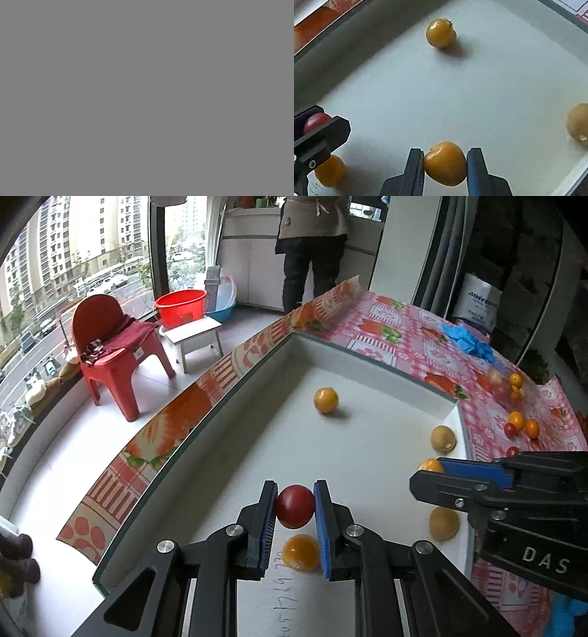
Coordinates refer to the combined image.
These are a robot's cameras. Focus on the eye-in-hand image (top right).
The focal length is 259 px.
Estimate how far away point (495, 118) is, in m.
0.18
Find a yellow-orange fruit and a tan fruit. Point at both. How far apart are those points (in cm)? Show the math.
Yellow-orange fruit: at (444, 163), depth ≈ 10.9 cm
Tan fruit: at (585, 123), depth ≈ 14.3 cm
Offset across the image ≈ 8.9 cm
Depth offset = 14.3 - 10.9 = 3.4 cm
Distance = √(offset across the image² + depth offset²) = √(8.9² + 3.4²) = 9.5 cm
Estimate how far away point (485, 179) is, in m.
0.09
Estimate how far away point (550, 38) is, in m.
0.20
